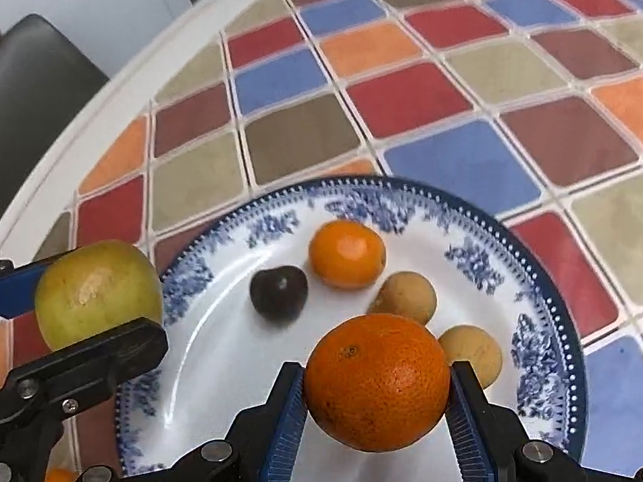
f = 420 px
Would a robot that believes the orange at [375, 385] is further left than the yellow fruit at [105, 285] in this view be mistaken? yes
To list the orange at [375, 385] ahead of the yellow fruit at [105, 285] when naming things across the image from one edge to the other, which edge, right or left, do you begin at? right
